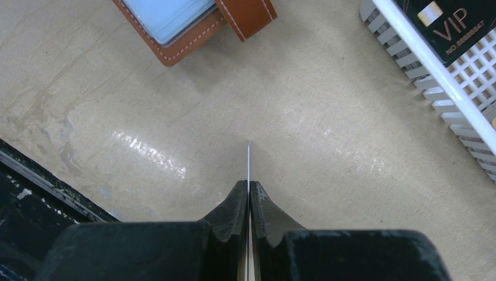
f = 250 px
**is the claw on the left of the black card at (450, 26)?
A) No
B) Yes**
B

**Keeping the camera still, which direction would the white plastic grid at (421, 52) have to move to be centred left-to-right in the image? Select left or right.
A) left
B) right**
A

